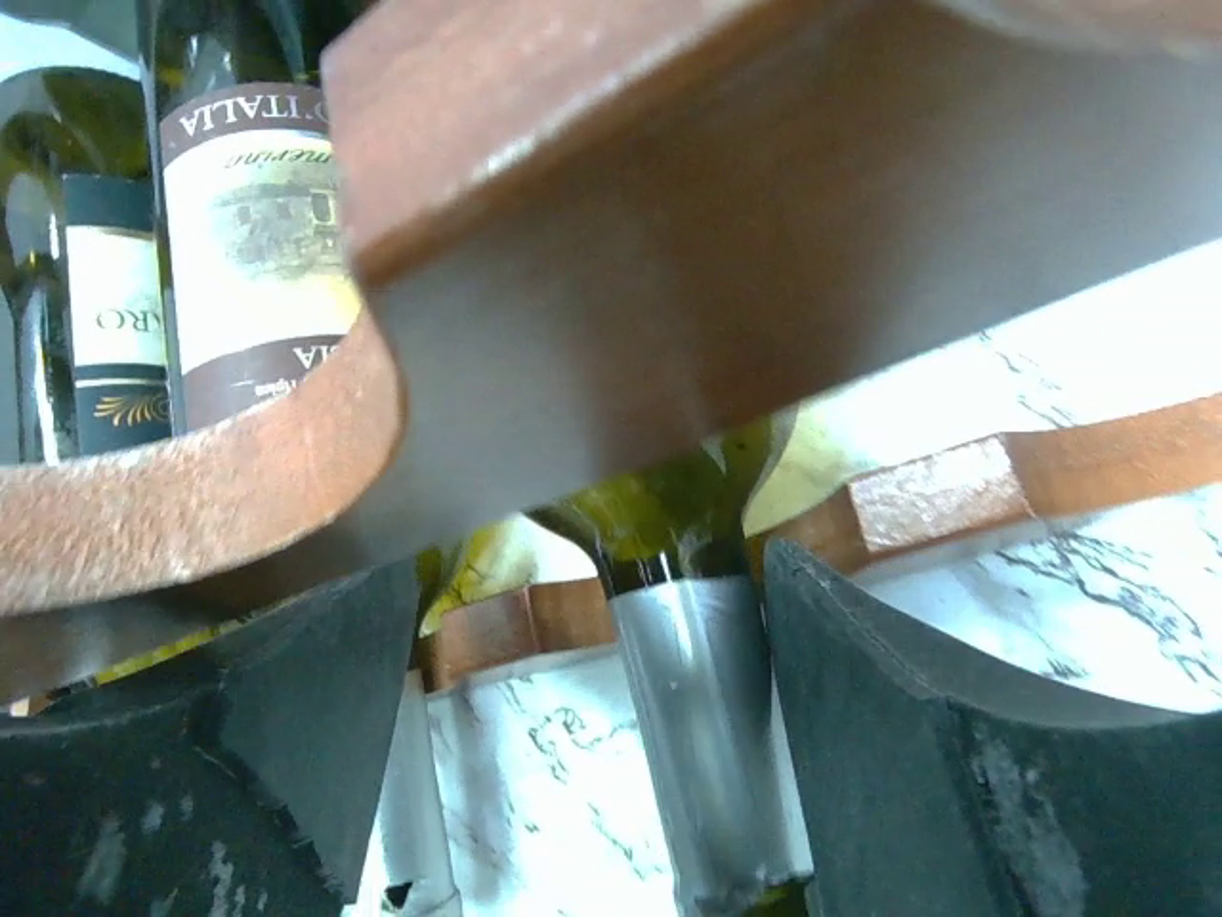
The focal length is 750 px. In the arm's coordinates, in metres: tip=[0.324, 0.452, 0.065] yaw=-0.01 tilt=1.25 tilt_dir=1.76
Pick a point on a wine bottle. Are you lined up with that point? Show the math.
Wine bottle: pixel (697, 747)
Spot straight below the gripper: (587, 562)
Error right in the picture ≈ 0.022 m
Error up in the picture ≈ -0.034 m
Picture right, in the arm's axes = (cos(yaw), sin(yaw)) = (cos(-0.01), sin(-0.01)) = (1.000, -0.010)
Picture up, in the arm's axes = (-sin(yaw), cos(yaw)) = (0.010, 1.000)
Move = error right * picture right + error up * picture up = 0.022 * (1.000, -0.010) + (-0.034) * (0.010, 1.000) = (0.022, -0.034) m
Target = tip + move = (0.324, 0.452) + (0.022, -0.034) = (0.346, 0.418) m
Length of the move = sqrt(0.022^2 + (-0.034)^2) = 0.040 m
Lined up (within 0.02 m)? 0.040 >= 0.02, so no
